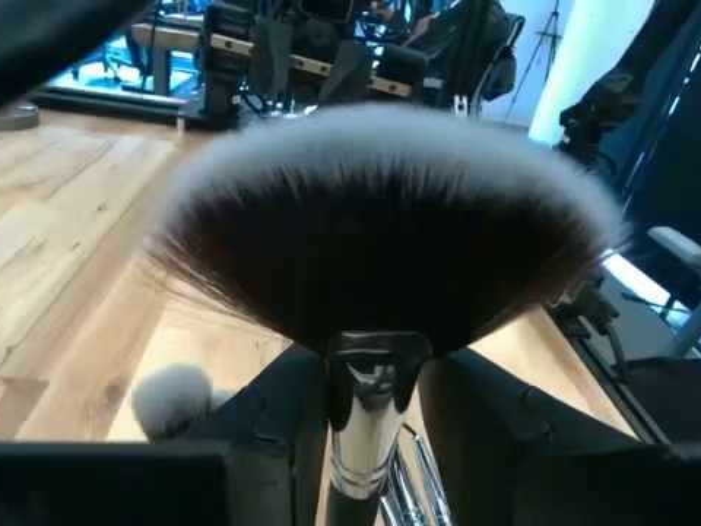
* **the surface at (227, 440)-to-surface at (697, 292) depth gap (centimetres):** 223
* **the fan brush at pixel (381, 235) z distance from camera (centimetres):** 8
* **distance camera to the surface at (392, 322) (centimetres):** 8
* **the surface at (589, 34) vs the surface at (124, 427) farther:** surface at (589, 34)
* **depth of the surface at (132, 244) (centimetres):** 41
* **measured distance the surface at (697, 292) to the fan brush at pixel (381, 235) (centimetres):** 276
* **the surface at (342, 271) distance to camera (centimetres):** 8
